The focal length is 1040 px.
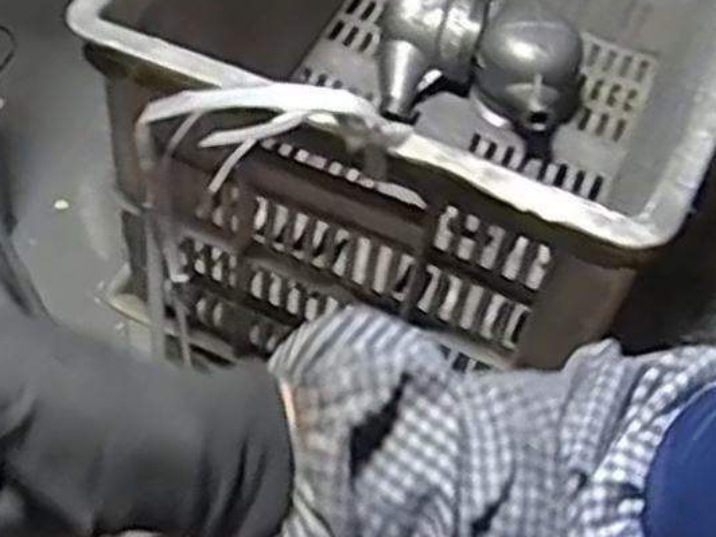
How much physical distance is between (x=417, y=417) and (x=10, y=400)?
0.452 feet

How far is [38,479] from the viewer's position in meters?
0.323

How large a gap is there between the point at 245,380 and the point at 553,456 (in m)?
0.114

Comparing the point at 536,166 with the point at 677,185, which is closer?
the point at 677,185

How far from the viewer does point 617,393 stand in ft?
1.294

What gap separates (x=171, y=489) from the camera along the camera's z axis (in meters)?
0.336

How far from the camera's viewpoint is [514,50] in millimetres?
836

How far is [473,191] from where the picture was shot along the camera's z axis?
50.1 cm

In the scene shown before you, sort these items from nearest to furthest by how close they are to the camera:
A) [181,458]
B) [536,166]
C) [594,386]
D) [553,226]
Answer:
1. [181,458]
2. [594,386]
3. [553,226]
4. [536,166]

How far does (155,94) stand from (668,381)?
0.974ft

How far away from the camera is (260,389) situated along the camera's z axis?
0.351 meters

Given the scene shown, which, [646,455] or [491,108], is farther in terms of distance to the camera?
[491,108]

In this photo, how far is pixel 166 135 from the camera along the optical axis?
0.578 m

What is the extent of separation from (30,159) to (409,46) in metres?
0.516

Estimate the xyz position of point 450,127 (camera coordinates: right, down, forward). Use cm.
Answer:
(7.5, -11.9, 87.8)

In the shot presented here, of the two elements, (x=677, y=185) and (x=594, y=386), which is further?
(x=677, y=185)

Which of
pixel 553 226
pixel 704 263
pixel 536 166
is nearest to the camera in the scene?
pixel 553 226

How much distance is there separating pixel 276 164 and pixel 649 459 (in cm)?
26.4

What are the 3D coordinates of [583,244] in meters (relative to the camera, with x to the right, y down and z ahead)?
(0.101, -0.012, 0.488)

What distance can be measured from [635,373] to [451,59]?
51.4cm

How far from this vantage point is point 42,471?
0.323 m

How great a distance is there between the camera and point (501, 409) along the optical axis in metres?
0.394

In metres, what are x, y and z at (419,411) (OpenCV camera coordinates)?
(0.020, 0.049, 0.368)
